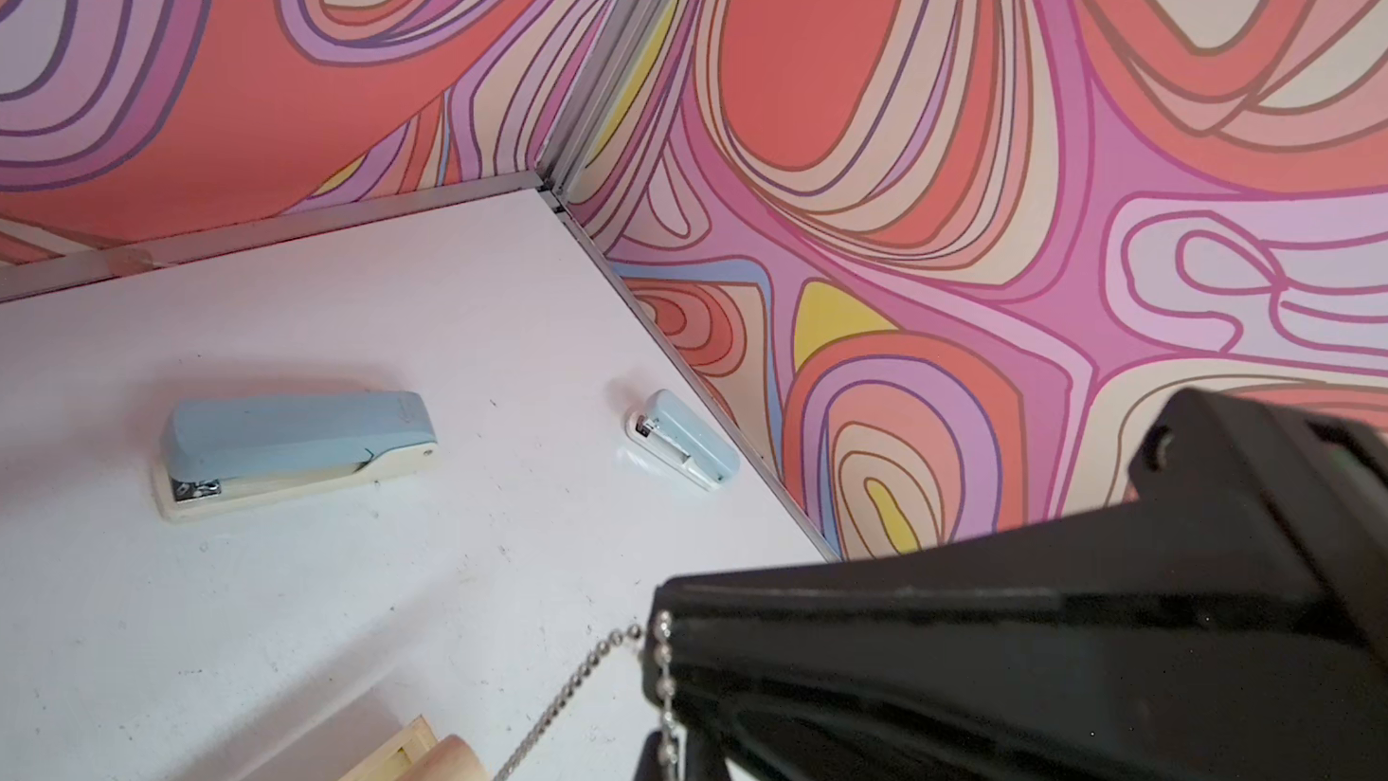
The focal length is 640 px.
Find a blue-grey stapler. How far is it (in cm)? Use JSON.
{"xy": [245, 452], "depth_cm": 34.2}
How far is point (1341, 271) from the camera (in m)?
0.408
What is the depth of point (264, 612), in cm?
36.1
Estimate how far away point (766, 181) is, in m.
0.608
